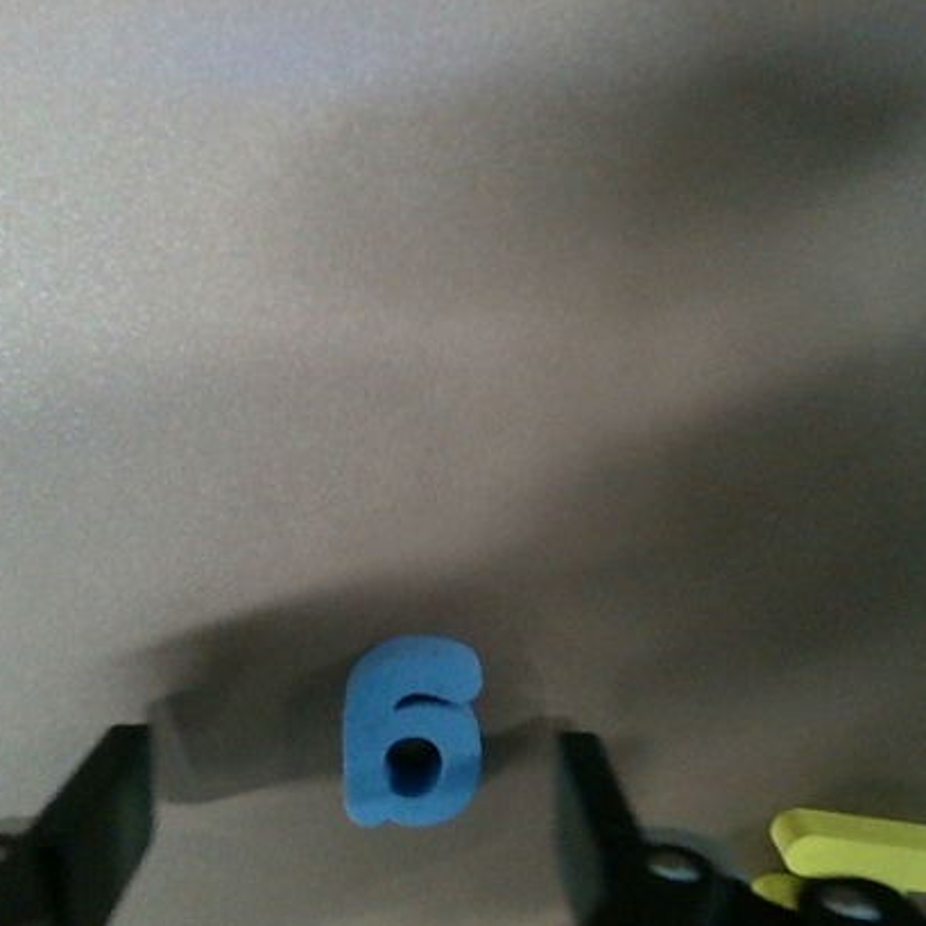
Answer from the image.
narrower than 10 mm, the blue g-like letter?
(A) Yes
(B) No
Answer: (B)
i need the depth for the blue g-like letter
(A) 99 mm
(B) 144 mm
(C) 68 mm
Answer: (B)
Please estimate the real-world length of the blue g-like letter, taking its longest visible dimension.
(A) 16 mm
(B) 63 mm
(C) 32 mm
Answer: (C)
